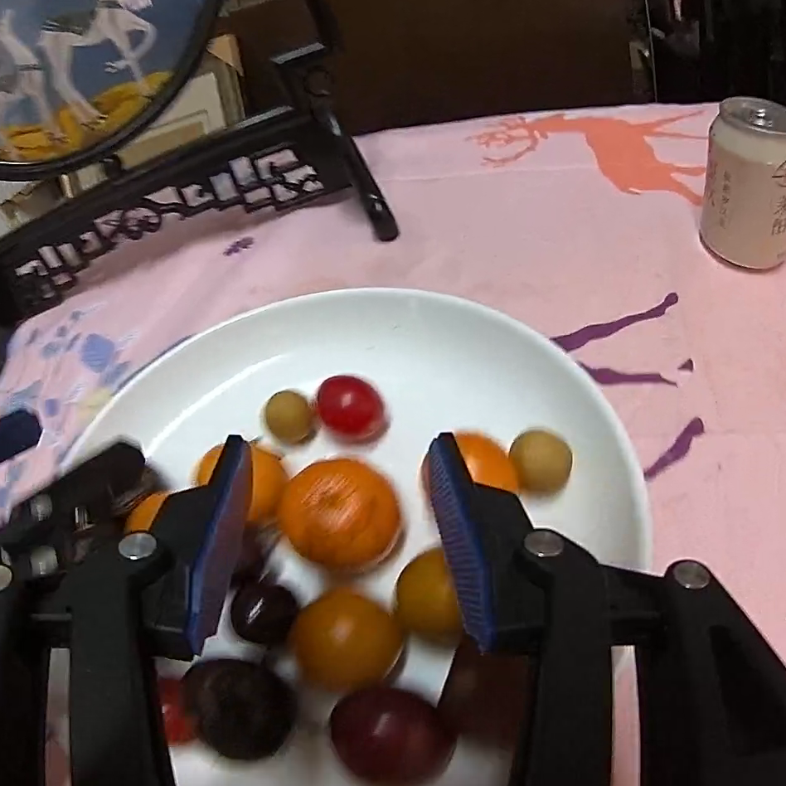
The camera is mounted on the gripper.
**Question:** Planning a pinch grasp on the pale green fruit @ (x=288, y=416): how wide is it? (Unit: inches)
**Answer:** 1.0

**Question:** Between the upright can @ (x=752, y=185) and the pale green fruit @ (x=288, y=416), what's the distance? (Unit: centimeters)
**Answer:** 26.8

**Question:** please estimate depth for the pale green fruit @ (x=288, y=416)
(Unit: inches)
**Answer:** 8.9

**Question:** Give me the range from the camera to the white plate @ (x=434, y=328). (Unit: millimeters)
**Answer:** 241

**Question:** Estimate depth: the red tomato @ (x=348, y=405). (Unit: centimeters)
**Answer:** 21.5

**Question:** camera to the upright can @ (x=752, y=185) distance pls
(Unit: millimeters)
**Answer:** 199

